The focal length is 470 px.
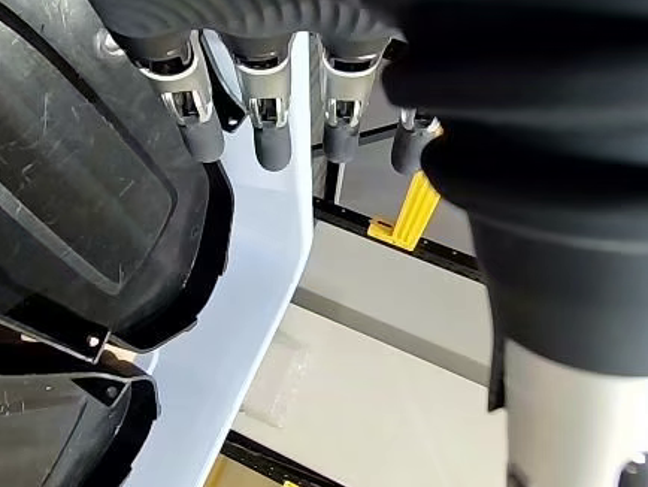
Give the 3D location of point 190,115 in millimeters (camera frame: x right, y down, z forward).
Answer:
(-44, -42, 154)

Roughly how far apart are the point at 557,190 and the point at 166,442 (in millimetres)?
408

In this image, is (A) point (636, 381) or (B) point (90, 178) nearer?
(A) point (636, 381)

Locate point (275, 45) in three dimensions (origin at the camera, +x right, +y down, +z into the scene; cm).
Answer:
(-1.4, -5.5, 13.1)

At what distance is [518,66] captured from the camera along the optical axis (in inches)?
2.33

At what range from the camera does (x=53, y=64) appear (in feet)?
0.680

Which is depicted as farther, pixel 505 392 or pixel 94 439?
pixel 94 439

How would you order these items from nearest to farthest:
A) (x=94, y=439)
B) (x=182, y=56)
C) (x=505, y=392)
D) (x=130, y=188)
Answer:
(x=505, y=392) < (x=182, y=56) < (x=130, y=188) < (x=94, y=439)

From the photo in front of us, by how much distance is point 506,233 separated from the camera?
7.0cm

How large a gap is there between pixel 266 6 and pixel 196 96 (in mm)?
67

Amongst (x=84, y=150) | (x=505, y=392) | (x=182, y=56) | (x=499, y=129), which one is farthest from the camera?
(x=84, y=150)

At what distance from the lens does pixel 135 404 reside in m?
0.379

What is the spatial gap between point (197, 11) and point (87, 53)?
0.539 ft

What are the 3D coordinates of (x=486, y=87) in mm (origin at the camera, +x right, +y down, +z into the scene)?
(21, -20, 62)

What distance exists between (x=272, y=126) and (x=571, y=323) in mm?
127

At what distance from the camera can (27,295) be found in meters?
0.240

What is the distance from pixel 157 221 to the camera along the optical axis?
13.00 inches

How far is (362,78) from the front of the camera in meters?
0.150

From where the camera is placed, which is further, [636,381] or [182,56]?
[182,56]

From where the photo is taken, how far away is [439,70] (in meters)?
0.066

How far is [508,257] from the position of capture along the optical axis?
0.073 meters

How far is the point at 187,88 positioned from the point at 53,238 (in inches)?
6.04

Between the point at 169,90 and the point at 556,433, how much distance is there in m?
0.132
